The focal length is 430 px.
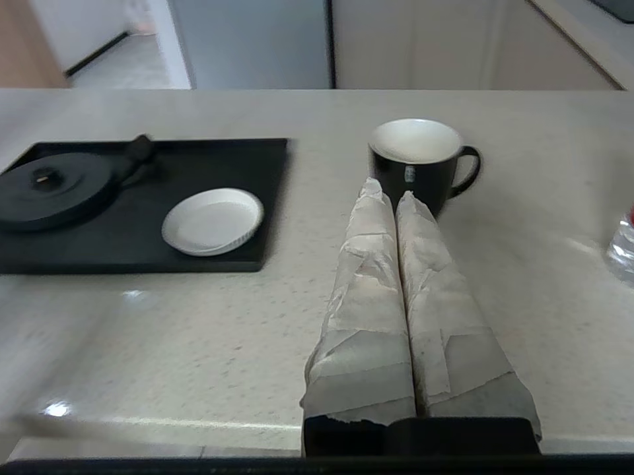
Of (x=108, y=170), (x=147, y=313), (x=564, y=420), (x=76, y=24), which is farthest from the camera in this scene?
(x=76, y=24)

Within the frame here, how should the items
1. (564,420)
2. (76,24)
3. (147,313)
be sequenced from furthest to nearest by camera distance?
(76,24), (147,313), (564,420)

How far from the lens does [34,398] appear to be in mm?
350

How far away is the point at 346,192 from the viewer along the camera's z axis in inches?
19.97

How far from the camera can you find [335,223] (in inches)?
18.35

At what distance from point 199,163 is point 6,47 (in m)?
2.242

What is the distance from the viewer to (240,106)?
686 mm

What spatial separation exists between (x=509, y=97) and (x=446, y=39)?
1.092 m

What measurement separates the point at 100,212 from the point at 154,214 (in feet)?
0.205

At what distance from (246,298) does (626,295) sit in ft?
1.182

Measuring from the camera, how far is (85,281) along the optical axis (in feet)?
1.431

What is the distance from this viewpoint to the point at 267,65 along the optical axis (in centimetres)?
165.4

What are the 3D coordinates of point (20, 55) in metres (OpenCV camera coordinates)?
(-1.468, -0.911, 2.254)

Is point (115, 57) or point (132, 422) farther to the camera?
point (115, 57)

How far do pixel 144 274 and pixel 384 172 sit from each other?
259 millimetres

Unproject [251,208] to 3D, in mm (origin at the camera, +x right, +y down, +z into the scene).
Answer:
(-71, -33, 489)

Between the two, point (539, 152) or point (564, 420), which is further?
point (539, 152)

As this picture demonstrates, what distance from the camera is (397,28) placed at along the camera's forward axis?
1.596 meters

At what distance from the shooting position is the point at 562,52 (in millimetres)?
1014

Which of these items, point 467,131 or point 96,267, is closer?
point 96,267

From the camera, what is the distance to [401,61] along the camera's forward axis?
5.506 feet

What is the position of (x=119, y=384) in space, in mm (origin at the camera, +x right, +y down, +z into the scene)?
(-156, 118, 353)

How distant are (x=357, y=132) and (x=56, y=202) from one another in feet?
1.257
